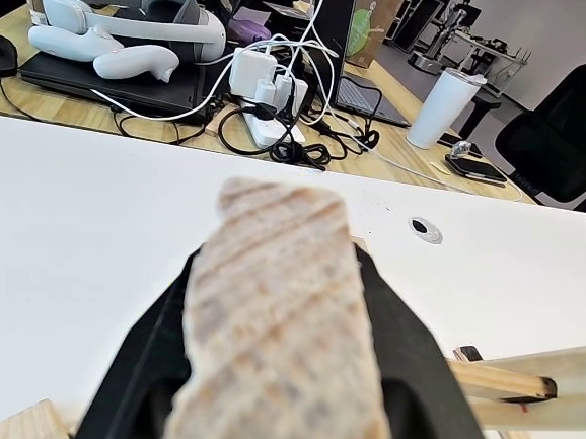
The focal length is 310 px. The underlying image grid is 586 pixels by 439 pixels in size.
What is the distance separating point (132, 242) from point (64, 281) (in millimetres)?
60

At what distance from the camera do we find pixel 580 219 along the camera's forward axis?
690 millimetres

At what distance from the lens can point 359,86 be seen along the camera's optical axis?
81.5cm

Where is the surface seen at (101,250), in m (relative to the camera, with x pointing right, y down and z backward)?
(-0.165, 0.027, -0.258)

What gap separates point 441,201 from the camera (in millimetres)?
534

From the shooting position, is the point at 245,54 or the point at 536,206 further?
the point at 536,206

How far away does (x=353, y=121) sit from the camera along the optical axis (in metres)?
0.663

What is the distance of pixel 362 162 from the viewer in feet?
1.832

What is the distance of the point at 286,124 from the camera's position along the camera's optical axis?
1.700ft

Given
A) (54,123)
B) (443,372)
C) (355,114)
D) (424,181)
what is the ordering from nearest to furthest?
(443,372), (54,123), (424,181), (355,114)

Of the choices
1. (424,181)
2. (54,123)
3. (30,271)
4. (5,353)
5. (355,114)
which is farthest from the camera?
(355,114)

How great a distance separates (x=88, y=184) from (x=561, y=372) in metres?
0.375

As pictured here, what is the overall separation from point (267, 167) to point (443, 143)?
1.696ft

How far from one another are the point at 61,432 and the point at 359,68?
1031 mm

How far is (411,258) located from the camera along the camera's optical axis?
1.309 feet

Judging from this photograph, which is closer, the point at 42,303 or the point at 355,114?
the point at 42,303

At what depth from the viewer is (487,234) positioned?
0.503 meters

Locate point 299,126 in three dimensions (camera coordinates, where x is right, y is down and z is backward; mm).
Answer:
(11, -167, -561)

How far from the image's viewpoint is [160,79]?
0.476 meters

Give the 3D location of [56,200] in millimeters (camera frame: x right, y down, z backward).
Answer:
(-219, -18, -277)

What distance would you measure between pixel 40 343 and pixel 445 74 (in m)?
0.822

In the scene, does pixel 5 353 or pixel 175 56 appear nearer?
pixel 5 353

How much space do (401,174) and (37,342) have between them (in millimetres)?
554
